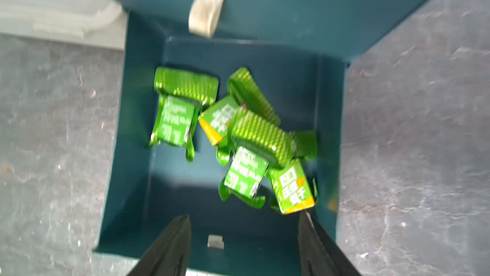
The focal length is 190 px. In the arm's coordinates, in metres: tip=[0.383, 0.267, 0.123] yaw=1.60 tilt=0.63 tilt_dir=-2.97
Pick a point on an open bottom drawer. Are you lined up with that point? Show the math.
Open bottom drawer: pixel (179, 195)
Where the gripper would land, going straight down: (252, 196)
Error right in the picture ≈ -0.081 m
Error up in the picture ≈ -0.005 m
Picture right, in the arm's axes = (cos(yaw), sin(yaw)) = (cos(1.60), sin(1.60)) = (-0.029, 1.000)
Picture up, in the arm's axes = (-sin(yaw), cos(yaw)) = (-1.000, -0.029)
Move = error right × picture right + error up × picture up = -0.081 × (-0.029, 1.000) + (-0.005) × (-1.000, -0.029) = (0.007, -0.081) m
Goal = tip + move = (0.383, 0.267) + (0.007, -0.081) = (0.390, 0.186) m
Distance to move = √(0.007² + (-0.081)²) = 0.081 m
Lined up (within 0.02 m)? 0.081 ≥ 0.02, so no
